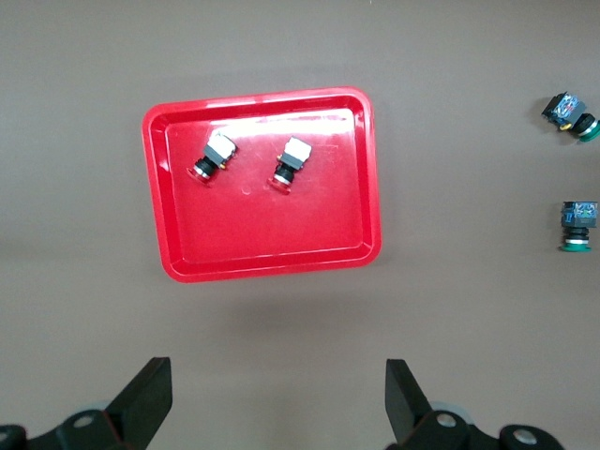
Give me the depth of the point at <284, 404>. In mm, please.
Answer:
608 mm
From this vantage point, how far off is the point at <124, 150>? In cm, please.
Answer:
54.5 cm
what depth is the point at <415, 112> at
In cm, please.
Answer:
54.7 cm
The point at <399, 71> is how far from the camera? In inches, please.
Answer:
21.2 in
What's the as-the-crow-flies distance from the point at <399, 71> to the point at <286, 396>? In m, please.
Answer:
0.546 m
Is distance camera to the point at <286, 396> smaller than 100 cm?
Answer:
yep
